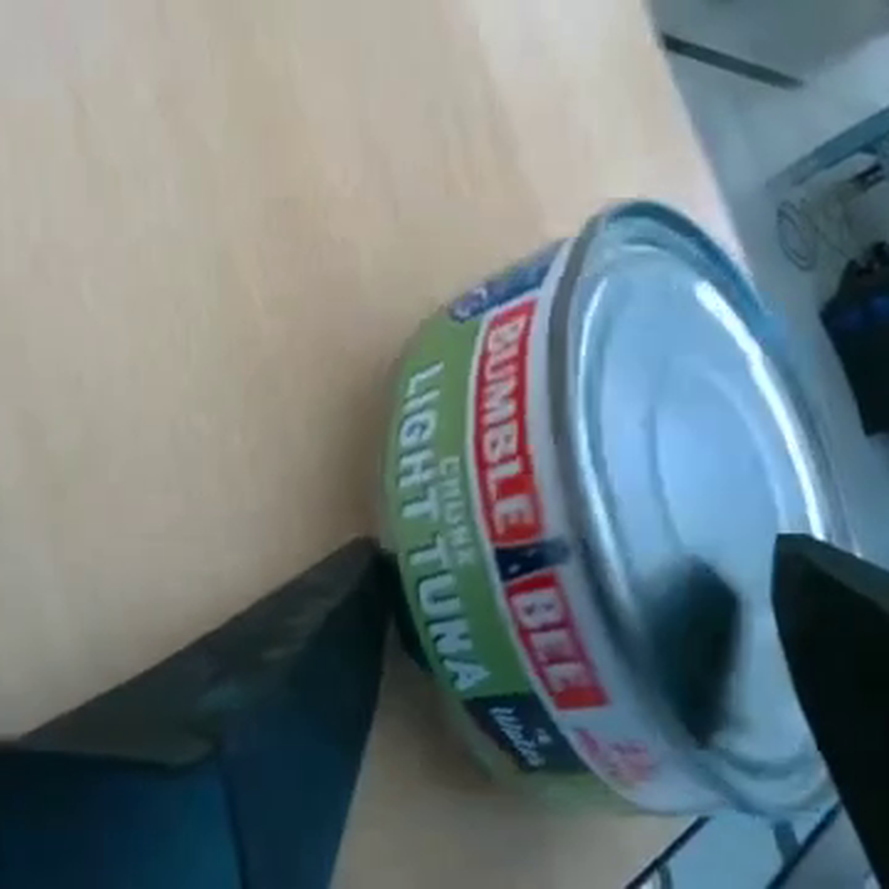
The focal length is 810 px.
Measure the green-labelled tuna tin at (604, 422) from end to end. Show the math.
True size ≈ 7.1 cm
Opposite edges: (603, 211), (608, 796)
Size in the image = √((608 − 603)² + (796 − 211)²) = 585 px
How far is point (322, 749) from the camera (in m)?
0.083
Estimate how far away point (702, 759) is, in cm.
8.8
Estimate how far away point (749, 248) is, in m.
2.227
